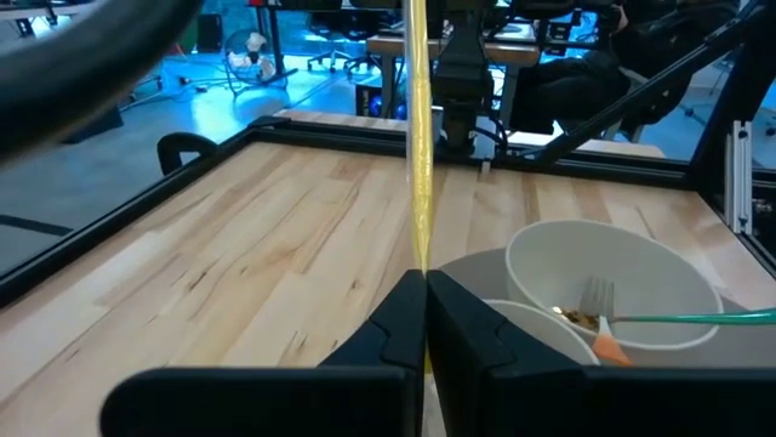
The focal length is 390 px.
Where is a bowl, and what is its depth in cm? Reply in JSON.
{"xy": [542, 325], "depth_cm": 20.9}
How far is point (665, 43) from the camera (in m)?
1.73
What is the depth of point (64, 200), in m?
2.27
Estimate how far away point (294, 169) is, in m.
0.62
